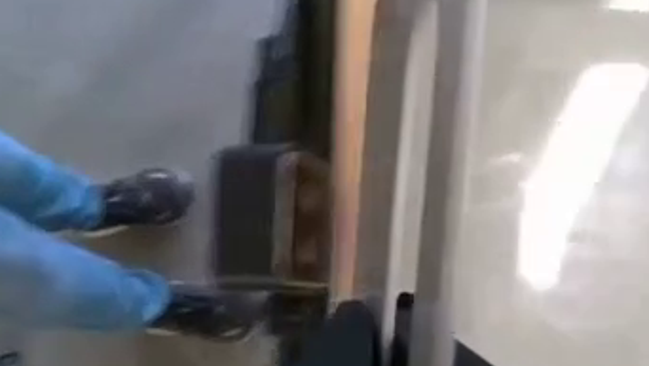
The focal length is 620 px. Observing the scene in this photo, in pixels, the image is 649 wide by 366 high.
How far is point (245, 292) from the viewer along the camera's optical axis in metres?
0.201

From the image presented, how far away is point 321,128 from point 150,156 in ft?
3.143

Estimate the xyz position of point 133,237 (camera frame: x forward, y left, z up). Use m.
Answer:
(1.098, 0.342, -0.100)

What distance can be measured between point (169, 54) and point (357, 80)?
100.8 cm

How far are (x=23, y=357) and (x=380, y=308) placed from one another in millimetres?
1149

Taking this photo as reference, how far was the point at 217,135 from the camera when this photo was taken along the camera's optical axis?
112.4 centimetres

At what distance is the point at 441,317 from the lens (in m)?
0.073

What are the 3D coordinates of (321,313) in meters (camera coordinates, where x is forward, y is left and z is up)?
(0.229, 0.001, -0.049)

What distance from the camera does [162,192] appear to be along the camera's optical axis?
3.413 feet

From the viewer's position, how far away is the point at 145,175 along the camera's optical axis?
106.6cm

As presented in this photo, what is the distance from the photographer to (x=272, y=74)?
0.223 m

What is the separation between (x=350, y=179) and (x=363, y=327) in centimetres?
15.4

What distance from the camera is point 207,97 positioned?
114.5cm

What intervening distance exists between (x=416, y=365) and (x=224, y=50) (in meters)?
1.130

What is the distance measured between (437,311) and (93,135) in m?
1.219

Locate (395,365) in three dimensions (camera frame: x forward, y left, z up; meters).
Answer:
(0.087, -0.010, -0.026)

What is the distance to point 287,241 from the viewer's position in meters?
0.196

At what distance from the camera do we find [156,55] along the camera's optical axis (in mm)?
1197
